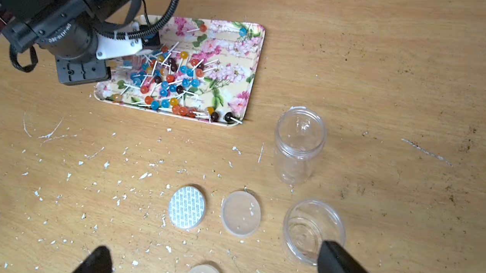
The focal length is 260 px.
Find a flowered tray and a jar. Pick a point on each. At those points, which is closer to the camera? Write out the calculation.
Flowered tray: pixel (222, 43), depth ≈ 50.4 cm
Jar: pixel (299, 129), depth ≈ 28.6 cm
Comparison: 28.6 < 50.4
Closer to the camera: jar
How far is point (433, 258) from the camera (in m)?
0.30
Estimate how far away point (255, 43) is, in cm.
48.8
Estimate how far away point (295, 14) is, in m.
0.51
